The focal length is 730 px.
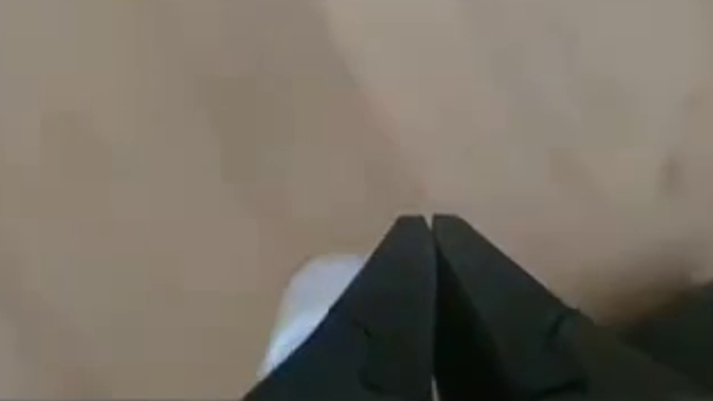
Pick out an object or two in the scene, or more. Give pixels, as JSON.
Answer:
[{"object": "lone bottle", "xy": [309, 312]}]

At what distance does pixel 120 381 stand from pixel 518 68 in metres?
0.186

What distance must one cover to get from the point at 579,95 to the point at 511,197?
0.139 feet

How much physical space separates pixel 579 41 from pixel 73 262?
197 mm

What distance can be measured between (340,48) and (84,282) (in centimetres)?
12.8

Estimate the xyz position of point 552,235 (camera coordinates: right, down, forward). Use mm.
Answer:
(70, 12, 262)

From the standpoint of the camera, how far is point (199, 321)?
0.905 ft

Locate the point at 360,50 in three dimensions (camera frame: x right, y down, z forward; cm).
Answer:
(0.2, -5.2, 24.8)

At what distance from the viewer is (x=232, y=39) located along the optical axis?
9.81 inches

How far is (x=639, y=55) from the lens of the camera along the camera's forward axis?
245mm

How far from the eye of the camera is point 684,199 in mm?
257

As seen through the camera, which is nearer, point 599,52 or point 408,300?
point 408,300

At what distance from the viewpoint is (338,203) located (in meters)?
0.262

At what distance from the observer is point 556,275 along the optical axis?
266 millimetres

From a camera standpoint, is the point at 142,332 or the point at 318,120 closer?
the point at 318,120

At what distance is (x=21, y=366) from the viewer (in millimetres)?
284

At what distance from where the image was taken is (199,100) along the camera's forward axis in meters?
0.255

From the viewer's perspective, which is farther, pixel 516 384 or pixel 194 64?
pixel 194 64
